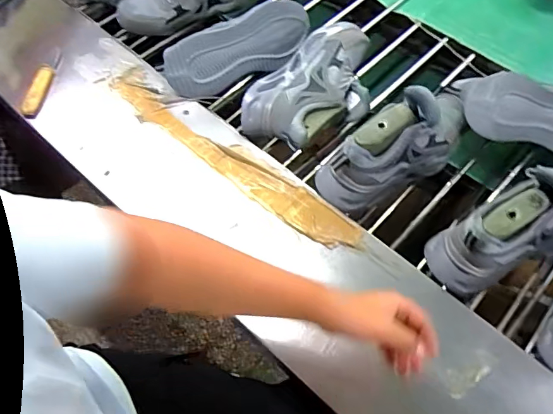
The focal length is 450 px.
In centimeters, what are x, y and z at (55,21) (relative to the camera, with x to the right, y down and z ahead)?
(-45.5, -38.1, 93.0)

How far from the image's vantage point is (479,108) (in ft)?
2.431

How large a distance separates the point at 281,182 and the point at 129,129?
290mm

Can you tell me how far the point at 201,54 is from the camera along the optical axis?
783 mm

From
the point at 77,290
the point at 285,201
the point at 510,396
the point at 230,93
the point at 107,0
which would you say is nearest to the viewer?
the point at 77,290

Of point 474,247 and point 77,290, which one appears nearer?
point 77,290

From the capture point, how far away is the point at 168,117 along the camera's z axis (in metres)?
0.802

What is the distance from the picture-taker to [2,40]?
92.3 cm

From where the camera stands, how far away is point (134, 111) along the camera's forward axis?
2.645ft

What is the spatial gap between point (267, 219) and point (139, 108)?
31.9 centimetres

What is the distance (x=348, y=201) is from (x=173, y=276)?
0.356 m

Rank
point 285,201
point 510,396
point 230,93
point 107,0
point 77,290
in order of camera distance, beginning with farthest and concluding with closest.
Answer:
1. point 107,0
2. point 230,93
3. point 285,201
4. point 510,396
5. point 77,290

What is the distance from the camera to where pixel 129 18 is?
929 mm

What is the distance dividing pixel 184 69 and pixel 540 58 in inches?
29.45

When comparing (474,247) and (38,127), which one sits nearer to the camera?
(474,247)

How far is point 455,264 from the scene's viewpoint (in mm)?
677

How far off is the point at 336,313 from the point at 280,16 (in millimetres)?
593

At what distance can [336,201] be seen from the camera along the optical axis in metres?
0.745

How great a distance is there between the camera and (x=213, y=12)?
3.067 ft

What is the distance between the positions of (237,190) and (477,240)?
367mm

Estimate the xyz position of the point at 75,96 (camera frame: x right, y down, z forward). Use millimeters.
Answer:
(-364, -201, 820)

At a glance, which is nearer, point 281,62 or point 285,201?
point 285,201

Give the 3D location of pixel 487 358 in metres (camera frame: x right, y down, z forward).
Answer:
(0.293, 0.211, 0.628)
